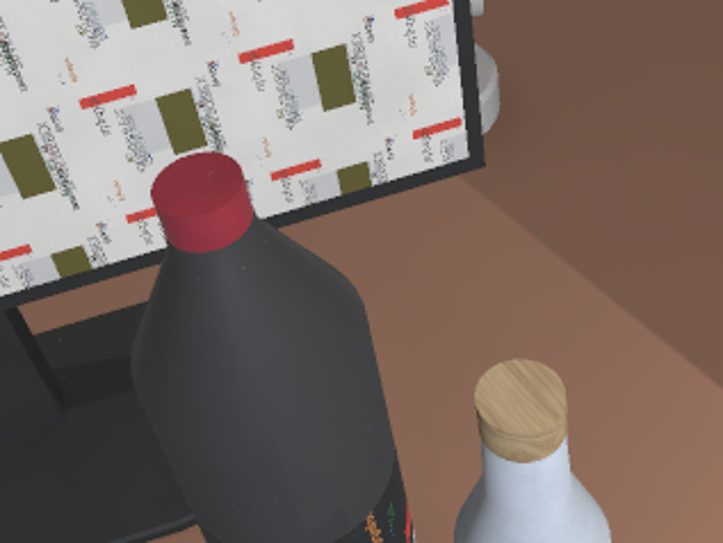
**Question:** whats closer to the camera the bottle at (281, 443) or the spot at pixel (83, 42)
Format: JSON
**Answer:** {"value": "bottle at (281, 443)"}

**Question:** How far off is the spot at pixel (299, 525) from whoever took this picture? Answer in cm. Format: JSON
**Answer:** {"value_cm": 42.7}

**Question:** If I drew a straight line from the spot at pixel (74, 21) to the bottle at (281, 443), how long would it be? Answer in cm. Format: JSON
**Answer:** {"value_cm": 21.5}

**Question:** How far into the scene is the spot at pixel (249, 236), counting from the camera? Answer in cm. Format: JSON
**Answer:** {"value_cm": 36.4}

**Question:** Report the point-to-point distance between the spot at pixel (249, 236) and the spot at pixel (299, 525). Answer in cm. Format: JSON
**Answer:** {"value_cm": 12.3}

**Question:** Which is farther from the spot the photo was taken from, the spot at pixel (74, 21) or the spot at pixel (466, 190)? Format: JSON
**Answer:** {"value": "spot at pixel (466, 190)"}

